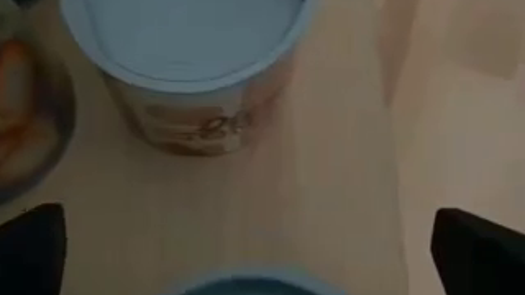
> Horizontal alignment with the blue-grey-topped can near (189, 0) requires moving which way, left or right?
left
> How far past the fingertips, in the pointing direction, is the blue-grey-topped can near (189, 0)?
4.3 cm
